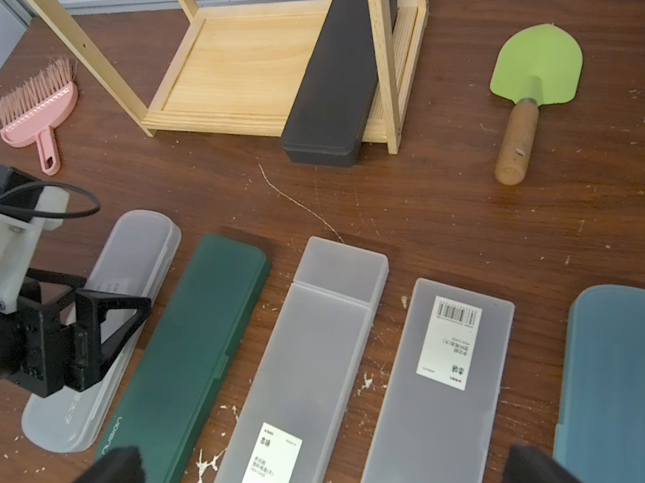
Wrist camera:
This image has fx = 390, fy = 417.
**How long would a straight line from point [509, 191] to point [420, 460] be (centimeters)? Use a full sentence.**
In the real scene, point [509, 191] and point [420, 460] are separated by 21.8 cm, point to point.

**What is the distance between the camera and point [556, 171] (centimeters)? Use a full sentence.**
From where the picture was taken, point [556, 171] is about 34.6 cm away.

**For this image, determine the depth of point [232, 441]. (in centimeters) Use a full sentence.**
The range from the camera to point [232, 441] is 29.4 cm.

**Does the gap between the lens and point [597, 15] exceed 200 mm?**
Yes

